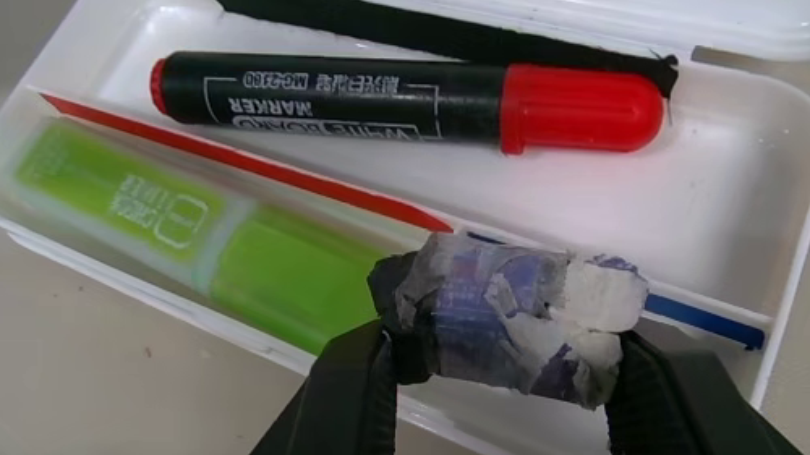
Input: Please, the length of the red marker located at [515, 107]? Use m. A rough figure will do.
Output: 0.12
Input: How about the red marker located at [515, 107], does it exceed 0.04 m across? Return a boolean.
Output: False
